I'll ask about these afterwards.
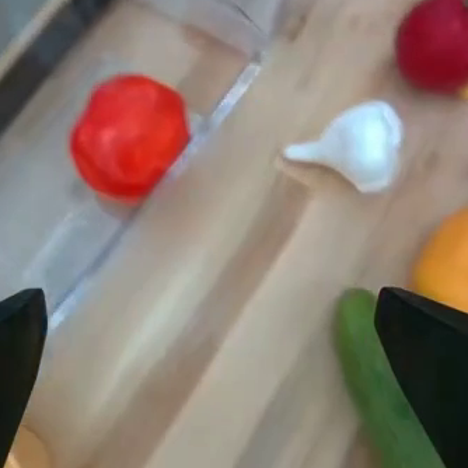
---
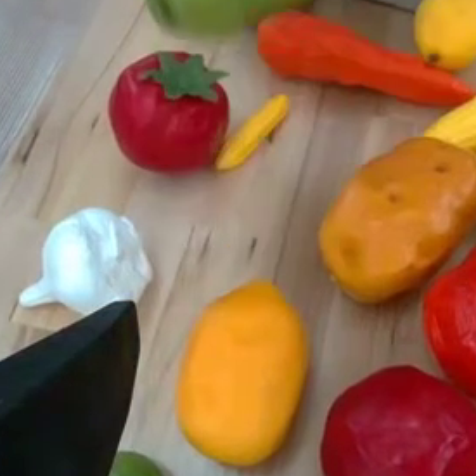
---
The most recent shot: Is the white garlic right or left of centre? Left.
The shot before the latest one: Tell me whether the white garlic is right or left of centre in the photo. Right.
